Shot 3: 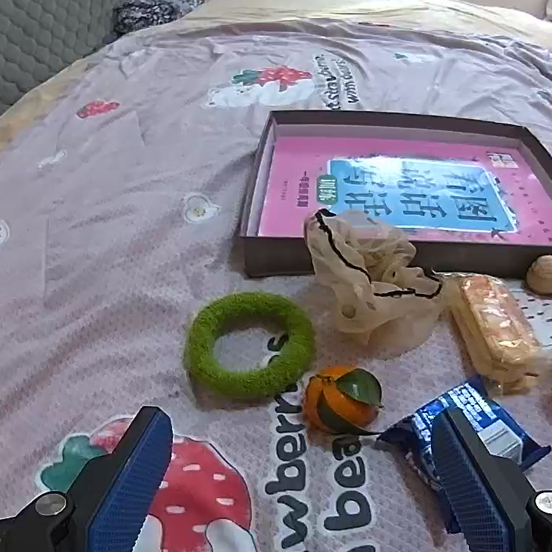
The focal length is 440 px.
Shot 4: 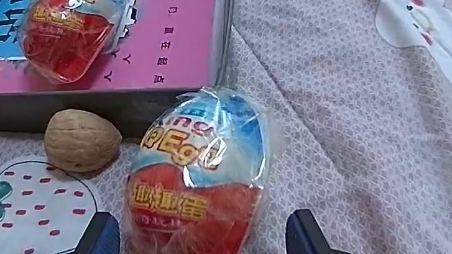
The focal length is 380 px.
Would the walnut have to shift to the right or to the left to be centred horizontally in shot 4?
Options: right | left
right
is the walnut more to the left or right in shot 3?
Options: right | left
right
